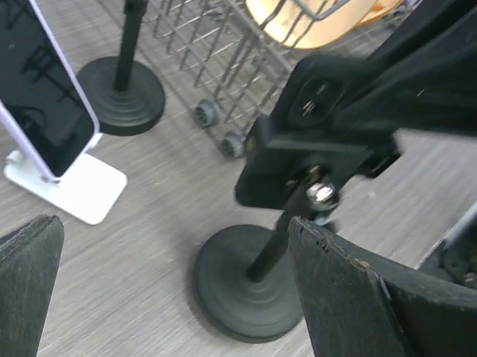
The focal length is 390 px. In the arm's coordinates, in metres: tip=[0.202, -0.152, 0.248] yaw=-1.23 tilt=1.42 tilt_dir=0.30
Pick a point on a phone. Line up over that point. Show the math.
Phone: pixel (23, 79)
Going straight down, the gripper lands at: (113, 327)
Offset right in the picture ≈ -0.092 m
Offset up in the picture ≈ 0.149 m
Picture right, in the arm's axes = (cos(yaw), sin(yaw)) = (cos(-1.23), sin(-1.23)) = (0.334, -0.942)
Picture up, in the arm's axes = (-sin(yaw), cos(yaw)) = (0.942, 0.334)
Move = offset right × picture right + offset up × picture up = -0.092 × (0.334, -0.942) + 0.149 × (0.942, 0.334) = (0.110, 0.136) m
New position = tip + move = (0.202, -0.152) + (0.110, 0.136) = (0.312, -0.016) m
Distance to move = √(0.110² + 0.136²) = 0.175 m
Lined up already (within 0.02 m)? 0.175 ≥ 0.02, so no
